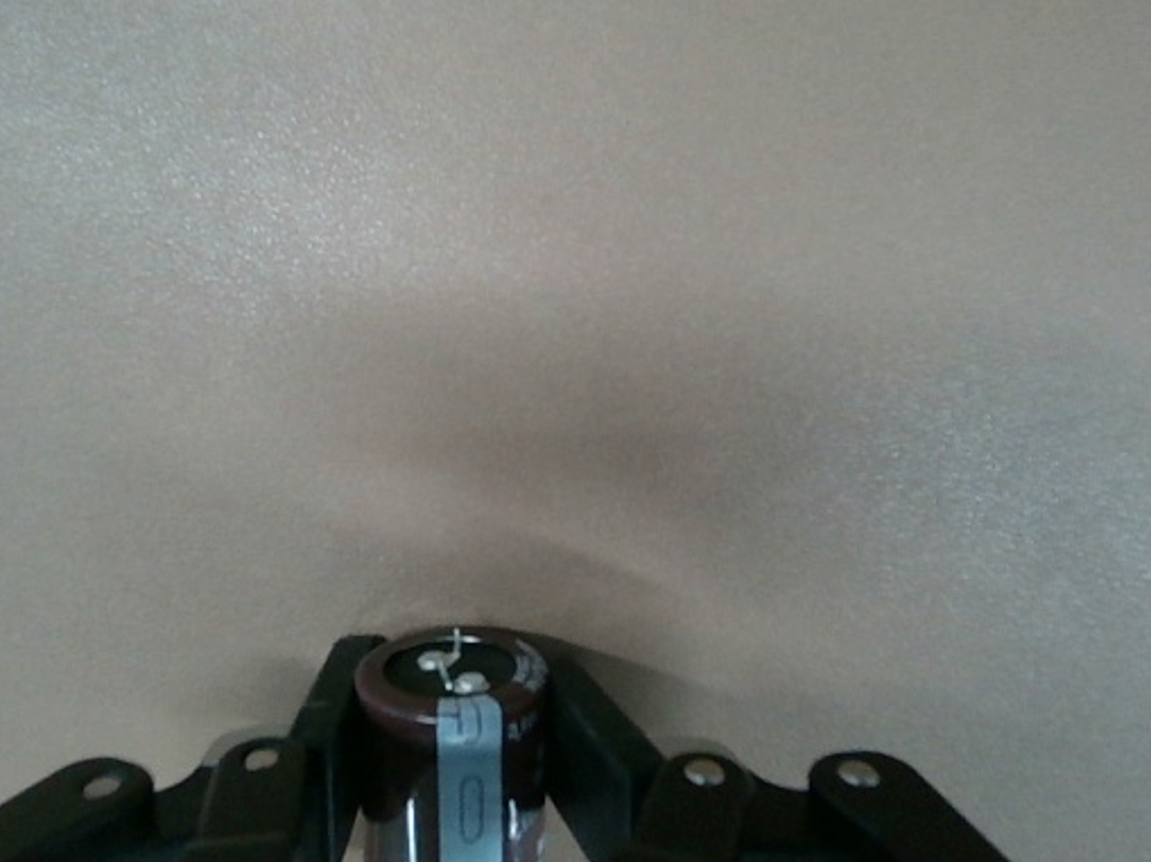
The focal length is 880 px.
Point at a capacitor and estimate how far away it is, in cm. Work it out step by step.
Location: (451, 697)
Edge pixels: (367, 774), (543, 774)
Apparent size = 543 − 367 = 176 px
Actual size ≈ 2.7 cm
Distance from the camera = focal length × actual size ÷ apparent size = 880 × 2.7 ÷ 176 = 13.5 cm
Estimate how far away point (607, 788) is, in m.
0.11
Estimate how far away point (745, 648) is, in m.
0.15
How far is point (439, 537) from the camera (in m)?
0.15
